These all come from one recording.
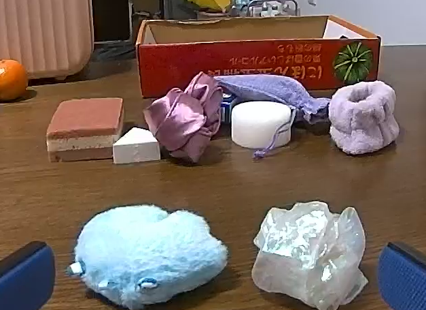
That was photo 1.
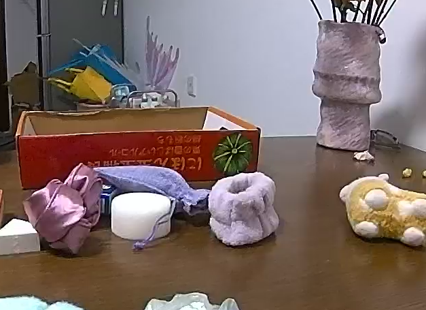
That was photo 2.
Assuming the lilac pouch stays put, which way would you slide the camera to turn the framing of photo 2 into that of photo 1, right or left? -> Left.
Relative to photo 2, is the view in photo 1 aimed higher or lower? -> Lower.
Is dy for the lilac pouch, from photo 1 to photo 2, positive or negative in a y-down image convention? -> Positive.
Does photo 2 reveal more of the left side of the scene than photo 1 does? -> No.
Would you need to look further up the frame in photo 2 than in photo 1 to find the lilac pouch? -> No.
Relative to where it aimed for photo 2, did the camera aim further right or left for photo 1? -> Left.
